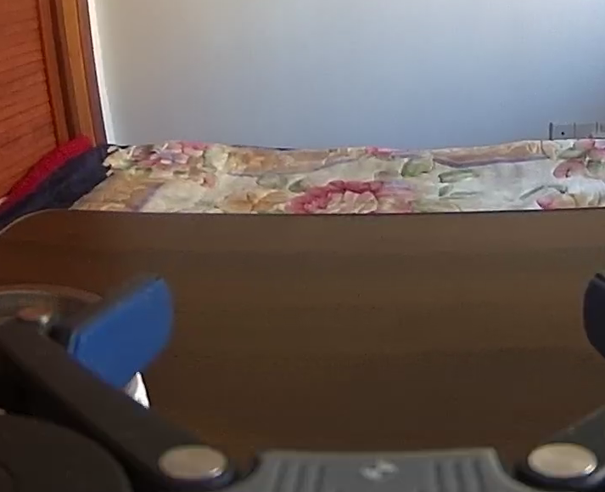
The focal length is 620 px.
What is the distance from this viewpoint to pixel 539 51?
6.453 ft

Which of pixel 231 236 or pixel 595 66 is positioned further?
pixel 595 66

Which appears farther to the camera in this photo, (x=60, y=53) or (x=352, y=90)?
(x=352, y=90)

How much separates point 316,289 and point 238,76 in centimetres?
194.8

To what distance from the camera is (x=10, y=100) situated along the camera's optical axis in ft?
4.08

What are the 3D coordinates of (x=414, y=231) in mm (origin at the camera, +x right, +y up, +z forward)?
(96, 12, 530)

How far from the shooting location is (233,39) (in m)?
2.22

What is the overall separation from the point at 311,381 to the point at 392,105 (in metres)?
1.93

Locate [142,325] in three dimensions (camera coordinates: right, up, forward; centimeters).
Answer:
(-3.0, -1.5, 11.3)

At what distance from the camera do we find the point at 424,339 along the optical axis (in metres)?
0.40

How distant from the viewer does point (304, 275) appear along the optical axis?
0.49 m

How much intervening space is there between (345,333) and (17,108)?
1.14 m

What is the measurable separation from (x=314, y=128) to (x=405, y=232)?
1.81 metres

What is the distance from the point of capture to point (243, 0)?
215.1cm

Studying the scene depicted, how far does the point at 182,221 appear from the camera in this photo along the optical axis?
60.3 cm

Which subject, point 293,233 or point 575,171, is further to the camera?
point 575,171

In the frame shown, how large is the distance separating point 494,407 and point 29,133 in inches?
49.96

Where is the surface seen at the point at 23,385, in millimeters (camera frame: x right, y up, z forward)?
(-40, -21, 81)

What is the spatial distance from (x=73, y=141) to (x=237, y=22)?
3.273 ft

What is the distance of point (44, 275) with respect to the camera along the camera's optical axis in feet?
1.71

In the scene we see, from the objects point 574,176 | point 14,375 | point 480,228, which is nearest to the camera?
point 14,375

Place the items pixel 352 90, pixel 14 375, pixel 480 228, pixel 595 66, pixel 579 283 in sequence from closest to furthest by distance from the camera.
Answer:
pixel 14 375, pixel 579 283, pixel 480 228, pixel 595 66, pixel 352 90

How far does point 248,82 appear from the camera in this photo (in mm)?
2282
